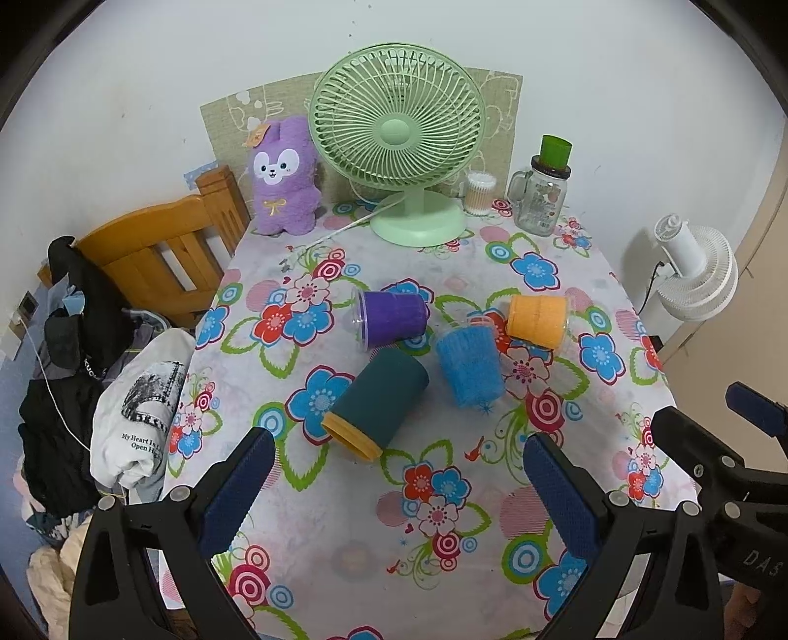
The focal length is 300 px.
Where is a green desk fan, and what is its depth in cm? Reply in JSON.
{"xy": [395, 114], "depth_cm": 26.6}
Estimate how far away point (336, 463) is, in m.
0.297
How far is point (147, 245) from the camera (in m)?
0.543
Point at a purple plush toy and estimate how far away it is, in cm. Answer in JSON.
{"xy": [283, 163], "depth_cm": 42.3}
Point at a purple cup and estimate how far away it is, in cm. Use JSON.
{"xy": [387, 316], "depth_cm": 33.2}
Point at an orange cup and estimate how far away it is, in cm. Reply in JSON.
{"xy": [537, 318], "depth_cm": 32.6}
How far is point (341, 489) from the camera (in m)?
0.281
